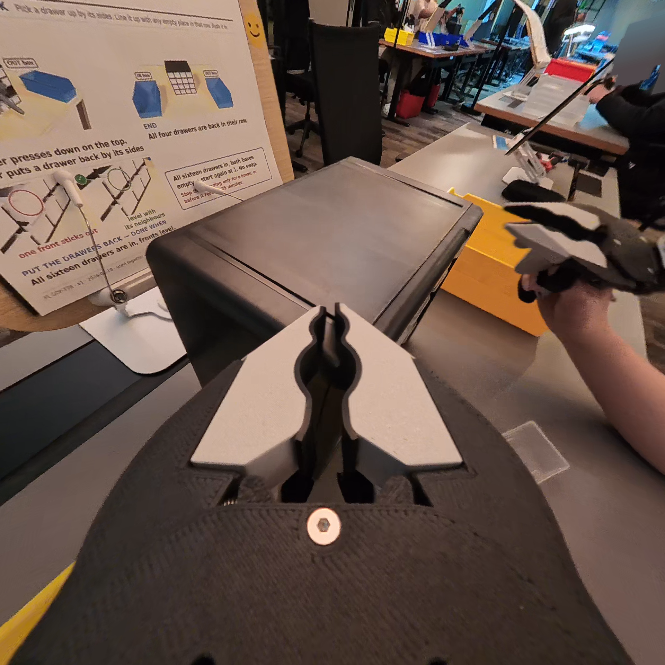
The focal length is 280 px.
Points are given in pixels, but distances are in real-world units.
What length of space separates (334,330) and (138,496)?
0.11 metres

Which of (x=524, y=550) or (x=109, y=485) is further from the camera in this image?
(x=109, y=485)

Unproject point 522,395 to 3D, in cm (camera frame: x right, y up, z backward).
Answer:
(27.7, -9.2, -40.8)

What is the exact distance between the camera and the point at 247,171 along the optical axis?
0.32 m

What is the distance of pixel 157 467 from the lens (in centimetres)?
6.4

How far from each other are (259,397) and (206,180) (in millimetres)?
291

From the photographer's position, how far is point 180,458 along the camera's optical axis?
0.216 ft

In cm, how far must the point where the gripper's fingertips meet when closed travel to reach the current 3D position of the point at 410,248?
9.6

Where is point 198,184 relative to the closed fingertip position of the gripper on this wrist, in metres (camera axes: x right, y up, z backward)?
(-0.133, 0.133, -0.125)

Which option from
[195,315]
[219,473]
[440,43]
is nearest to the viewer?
[219,473]

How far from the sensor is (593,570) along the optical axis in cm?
28.2

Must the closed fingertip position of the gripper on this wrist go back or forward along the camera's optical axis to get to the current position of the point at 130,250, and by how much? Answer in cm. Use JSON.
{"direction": "forward", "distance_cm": 9.4}

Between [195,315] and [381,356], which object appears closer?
[381,356]

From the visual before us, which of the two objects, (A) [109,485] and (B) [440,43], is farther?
(B) [440,43]

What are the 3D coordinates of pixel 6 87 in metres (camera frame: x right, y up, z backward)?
(-0.203, 0.153, -0.174)

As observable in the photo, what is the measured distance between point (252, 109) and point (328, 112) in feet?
2.19

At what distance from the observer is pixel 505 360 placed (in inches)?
17.56

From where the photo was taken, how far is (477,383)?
0.41 meters

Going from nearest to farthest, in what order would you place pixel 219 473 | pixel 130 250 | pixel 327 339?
pixel 219 473
pixel 327 339
pixel 130 250

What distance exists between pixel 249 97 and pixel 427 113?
17.727ft

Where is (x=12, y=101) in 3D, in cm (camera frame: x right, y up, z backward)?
(-20.3, 14.7, -17.7)

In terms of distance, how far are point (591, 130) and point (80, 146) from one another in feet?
7.06

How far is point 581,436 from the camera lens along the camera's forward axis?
378 millimetres

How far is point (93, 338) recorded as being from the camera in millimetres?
363

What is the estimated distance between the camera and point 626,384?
34.2 cm

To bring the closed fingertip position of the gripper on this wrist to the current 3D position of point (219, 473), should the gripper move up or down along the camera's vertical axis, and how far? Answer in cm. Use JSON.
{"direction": "down", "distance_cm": 4.6}

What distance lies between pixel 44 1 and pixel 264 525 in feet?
1.06
